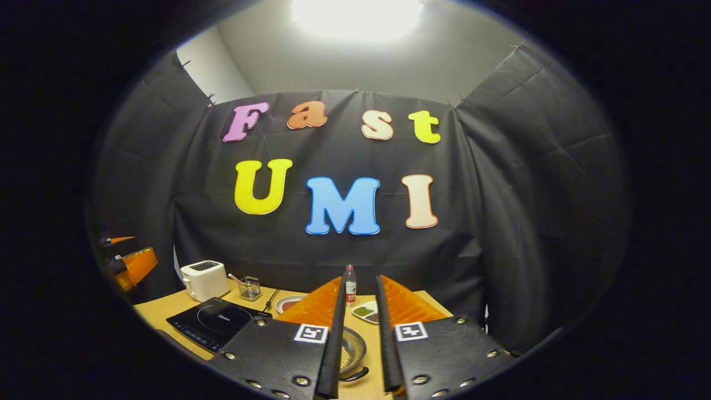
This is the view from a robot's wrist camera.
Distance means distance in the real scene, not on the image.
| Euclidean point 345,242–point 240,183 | 66 cm |
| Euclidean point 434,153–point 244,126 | 117 cm |
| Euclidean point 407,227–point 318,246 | 44 cm |
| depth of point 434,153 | 94 cm |
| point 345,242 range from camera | 82 cm |
